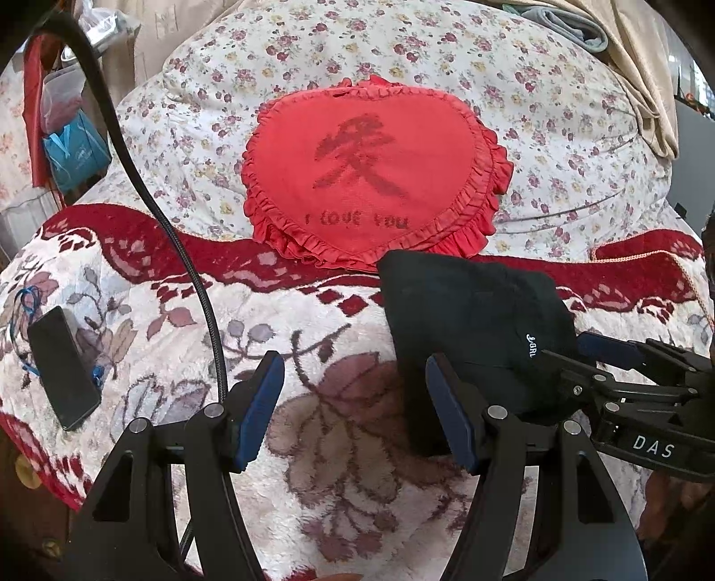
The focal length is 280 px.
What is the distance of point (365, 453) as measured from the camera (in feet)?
0.587

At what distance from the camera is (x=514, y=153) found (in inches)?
16.45

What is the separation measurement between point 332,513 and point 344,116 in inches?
17.47

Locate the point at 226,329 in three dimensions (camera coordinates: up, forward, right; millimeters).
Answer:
(-38, 260, -131)

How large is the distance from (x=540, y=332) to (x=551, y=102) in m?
0.537

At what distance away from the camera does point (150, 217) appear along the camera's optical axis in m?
0.391

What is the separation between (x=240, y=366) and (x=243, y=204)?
0.307 meters

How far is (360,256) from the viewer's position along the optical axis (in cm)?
35.6

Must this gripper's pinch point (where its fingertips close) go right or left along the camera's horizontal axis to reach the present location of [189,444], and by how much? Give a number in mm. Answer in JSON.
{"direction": "left", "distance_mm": 46}

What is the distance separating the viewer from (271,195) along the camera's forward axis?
0.357 m

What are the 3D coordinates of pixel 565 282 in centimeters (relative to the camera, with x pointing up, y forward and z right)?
(1.6, 33.0, 32.4)

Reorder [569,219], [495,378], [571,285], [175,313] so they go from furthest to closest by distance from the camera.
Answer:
1. [569,219]
2. [571,285]
3. [175,313]
4. [495,378]

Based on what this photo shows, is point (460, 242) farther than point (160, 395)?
Yes

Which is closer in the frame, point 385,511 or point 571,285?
point 385,511

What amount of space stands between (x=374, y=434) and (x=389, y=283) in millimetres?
138

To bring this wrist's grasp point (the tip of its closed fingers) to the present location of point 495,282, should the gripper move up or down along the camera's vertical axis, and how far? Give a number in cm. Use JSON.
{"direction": "up", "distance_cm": 4.5}

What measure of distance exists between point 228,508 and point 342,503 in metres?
0.151

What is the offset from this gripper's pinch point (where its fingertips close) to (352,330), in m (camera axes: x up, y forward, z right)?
(-0.002, 0.136, -0.001)

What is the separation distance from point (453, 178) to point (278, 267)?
0.268m

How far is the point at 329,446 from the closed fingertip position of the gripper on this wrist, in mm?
98

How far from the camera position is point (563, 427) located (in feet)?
0.200

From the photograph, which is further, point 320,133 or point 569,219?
point 569,219

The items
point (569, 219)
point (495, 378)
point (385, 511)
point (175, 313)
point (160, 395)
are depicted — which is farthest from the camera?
point (569, 219)

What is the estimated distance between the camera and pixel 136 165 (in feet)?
1.582

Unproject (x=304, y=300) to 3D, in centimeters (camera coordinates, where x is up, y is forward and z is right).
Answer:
(-0.8, 30.1, -5.5)

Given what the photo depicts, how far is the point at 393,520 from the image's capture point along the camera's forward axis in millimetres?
142

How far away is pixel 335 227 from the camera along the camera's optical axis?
34.9cm
